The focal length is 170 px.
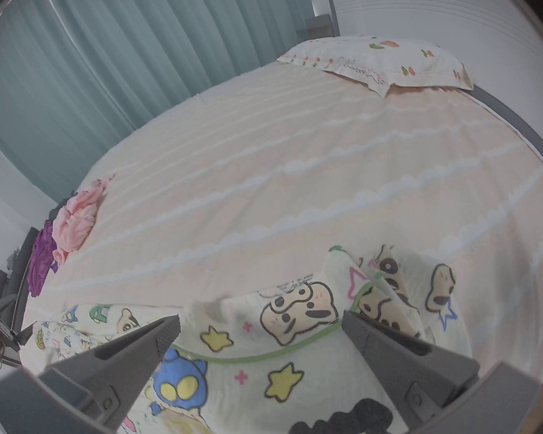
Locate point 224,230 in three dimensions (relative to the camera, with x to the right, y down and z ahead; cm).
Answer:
(-5.1, 1.4, 18.2)

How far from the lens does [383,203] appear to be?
0.152 metres

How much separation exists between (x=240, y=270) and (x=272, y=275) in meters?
0.030

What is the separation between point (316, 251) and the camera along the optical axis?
0.469 ft

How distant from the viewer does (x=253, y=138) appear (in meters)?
0.285

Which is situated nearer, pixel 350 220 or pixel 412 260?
pixel 412 260

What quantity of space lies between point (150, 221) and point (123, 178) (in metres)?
0.340

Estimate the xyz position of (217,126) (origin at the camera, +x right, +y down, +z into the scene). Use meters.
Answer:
(-0.123, -0.215, 0.374)

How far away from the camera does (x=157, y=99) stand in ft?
3.478

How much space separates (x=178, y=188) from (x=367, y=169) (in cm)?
27.0

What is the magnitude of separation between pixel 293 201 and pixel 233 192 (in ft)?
0.256

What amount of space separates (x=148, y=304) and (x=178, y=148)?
1.183 feet

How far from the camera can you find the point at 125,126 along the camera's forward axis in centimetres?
110.1

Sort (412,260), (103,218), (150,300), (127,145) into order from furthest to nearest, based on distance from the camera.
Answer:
(127,145), (103,218), (150,300), (412,260)

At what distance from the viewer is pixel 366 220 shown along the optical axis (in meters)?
0.147

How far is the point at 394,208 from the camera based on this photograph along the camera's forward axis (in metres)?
0.146

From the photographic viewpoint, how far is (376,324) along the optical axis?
67 millimetres

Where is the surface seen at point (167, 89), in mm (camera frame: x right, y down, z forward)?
(-768, -1008, 1031)

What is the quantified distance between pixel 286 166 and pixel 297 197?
55 millimetres

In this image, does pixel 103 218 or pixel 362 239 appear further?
pixel 103 218

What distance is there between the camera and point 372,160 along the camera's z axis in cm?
18.7

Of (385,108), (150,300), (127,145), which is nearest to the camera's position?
(150,300)

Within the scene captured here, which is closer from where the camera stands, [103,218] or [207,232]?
[207,232]
